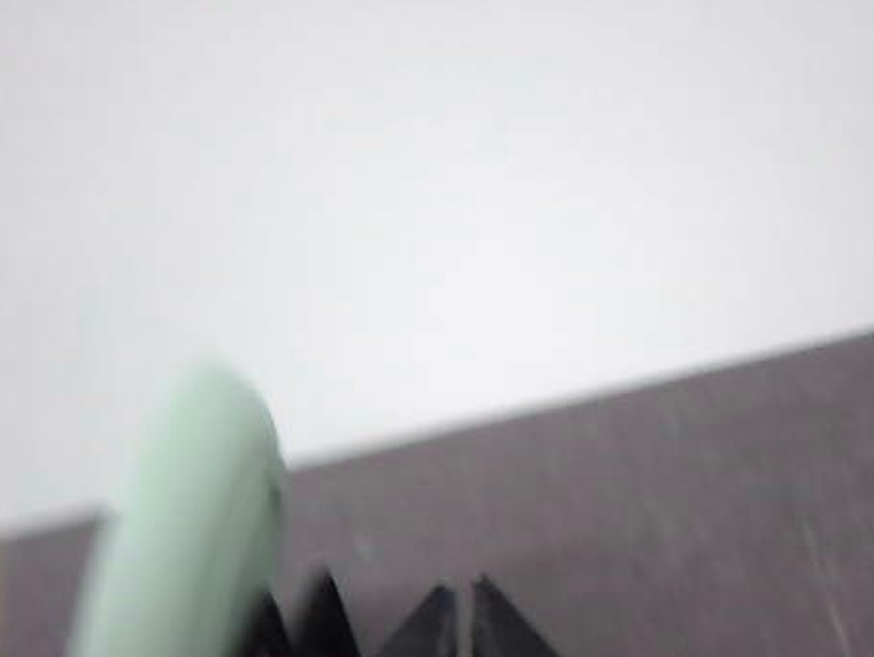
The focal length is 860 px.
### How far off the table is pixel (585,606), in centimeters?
0.0 cm

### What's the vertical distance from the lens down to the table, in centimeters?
25.6 cm

